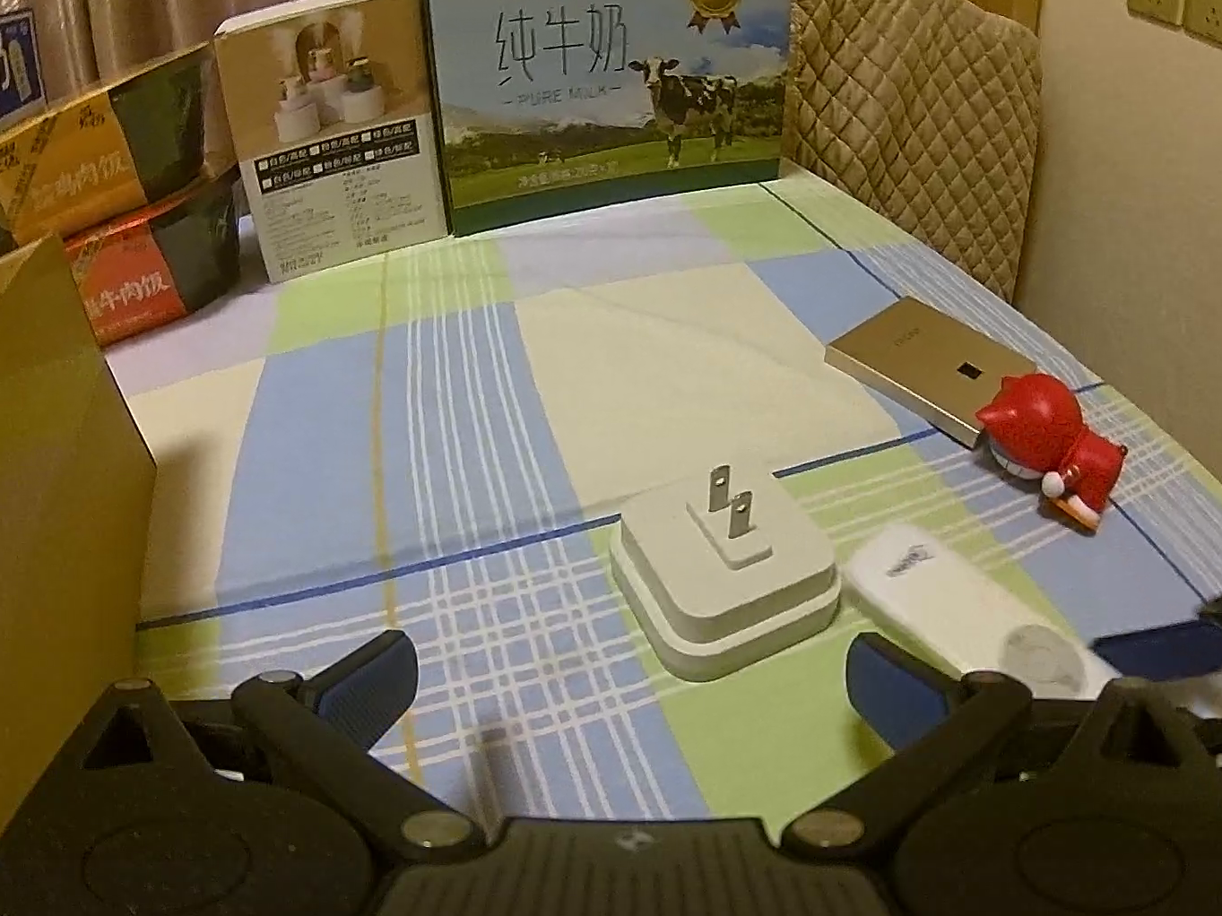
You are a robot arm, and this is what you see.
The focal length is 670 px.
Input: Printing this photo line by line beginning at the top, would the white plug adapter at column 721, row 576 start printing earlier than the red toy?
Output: No.
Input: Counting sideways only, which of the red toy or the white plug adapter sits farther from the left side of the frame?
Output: The red toy.
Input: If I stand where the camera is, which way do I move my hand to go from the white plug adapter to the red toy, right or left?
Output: Right.
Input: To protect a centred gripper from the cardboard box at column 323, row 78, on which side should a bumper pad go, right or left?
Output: Left.
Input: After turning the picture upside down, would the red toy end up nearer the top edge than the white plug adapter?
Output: No.
